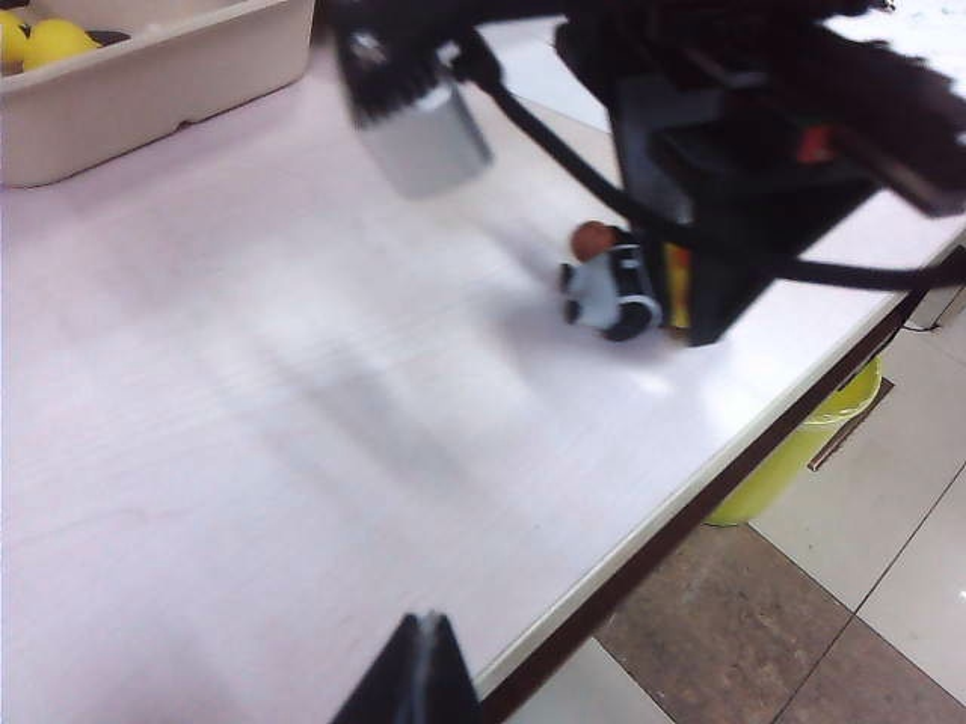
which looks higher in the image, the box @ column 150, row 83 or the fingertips In the image, the box @ column 150, row 83 appears higher than the fingertips.
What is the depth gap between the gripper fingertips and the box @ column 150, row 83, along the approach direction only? Around 21 cm forward.
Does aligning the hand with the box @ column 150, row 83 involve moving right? No
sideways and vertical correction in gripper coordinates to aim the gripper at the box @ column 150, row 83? Move the gripper 12 cm left and 5 cm up.
